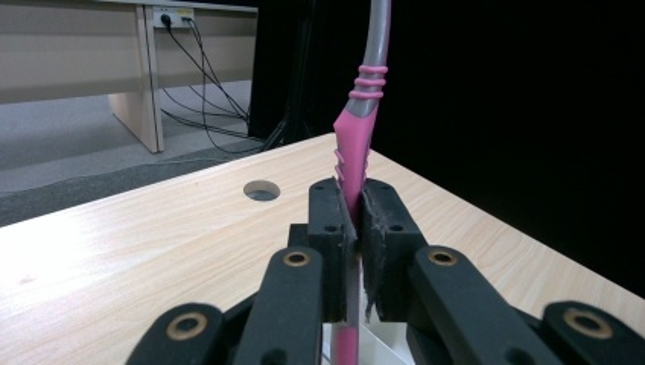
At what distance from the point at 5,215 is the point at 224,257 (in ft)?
3.908

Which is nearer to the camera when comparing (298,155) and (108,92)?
(298,155)

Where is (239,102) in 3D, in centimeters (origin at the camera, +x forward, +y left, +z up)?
(197.1, 49.6, 47.9)

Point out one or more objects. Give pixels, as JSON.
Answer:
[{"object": "toothbrush", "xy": [358, 143]}]

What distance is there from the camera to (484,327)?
51 millimetres

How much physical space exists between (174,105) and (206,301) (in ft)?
5.929

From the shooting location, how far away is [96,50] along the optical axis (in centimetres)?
116.5

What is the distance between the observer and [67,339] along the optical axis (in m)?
0.244

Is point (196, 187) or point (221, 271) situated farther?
point (196, 187)

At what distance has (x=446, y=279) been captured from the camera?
0.063 metres

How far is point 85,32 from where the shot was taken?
3.676 ft

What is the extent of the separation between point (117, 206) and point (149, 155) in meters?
1.274

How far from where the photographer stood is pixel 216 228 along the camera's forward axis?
0.373 m

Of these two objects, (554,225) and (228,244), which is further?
(554,225)

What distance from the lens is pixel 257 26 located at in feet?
4.865

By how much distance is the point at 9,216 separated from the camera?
107.4cm

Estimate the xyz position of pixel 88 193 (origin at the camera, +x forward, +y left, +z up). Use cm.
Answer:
(122.7, 87.5, -4.1)

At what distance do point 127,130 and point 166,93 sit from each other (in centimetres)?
35.3
